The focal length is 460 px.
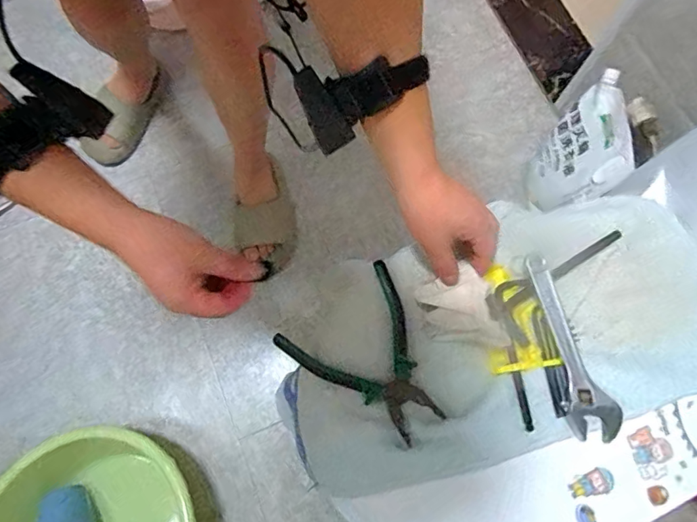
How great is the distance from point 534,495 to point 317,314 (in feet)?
1.76

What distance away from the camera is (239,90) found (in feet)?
2.14

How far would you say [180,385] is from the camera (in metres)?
0.87

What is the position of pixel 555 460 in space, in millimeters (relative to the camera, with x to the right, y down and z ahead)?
(207, 199, 461)

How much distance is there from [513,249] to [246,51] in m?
0.41

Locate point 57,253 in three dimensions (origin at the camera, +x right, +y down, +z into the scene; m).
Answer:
(-0.593, -0.014, 0.944)

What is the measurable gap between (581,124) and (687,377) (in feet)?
1.64

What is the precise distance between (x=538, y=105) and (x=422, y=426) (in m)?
0.83

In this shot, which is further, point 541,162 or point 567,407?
point 541,162

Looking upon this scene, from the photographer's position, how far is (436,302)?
1.531ft

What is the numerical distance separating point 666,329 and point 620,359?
0.06 meters

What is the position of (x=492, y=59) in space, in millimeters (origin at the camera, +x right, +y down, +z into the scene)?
(329, -461, 1060)

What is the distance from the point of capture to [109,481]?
848 mm

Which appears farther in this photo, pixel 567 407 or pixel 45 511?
pixel 45 511

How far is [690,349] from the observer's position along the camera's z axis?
0.48 metres

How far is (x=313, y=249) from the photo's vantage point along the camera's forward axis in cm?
94.7

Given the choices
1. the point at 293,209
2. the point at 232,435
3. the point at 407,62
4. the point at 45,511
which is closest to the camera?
the point at 407,62

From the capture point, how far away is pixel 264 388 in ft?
2.85

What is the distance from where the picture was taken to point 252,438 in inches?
33.08

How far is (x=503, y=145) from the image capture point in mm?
988

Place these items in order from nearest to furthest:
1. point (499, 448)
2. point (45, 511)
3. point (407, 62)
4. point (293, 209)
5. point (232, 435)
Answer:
point (407, 62) → point (499, 448) → point (45, 511) → point (232, 435) → point (293, 209)

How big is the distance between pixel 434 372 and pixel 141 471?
0.72m

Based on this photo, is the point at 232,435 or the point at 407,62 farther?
the point at 232,435
